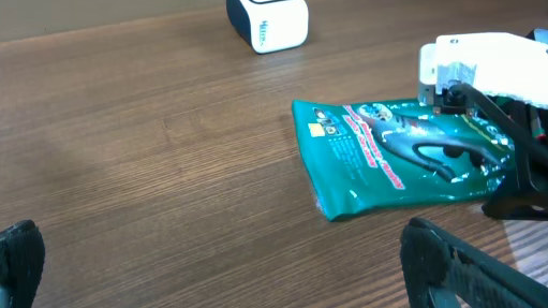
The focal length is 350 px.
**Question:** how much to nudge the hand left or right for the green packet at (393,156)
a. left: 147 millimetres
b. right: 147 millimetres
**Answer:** b

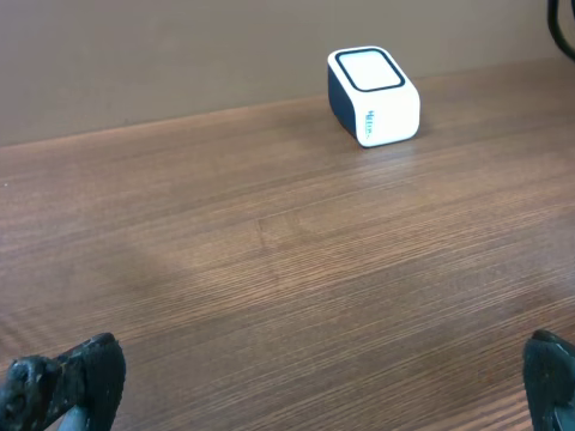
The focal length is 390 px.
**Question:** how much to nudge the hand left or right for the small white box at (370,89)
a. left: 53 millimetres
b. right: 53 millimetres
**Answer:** b

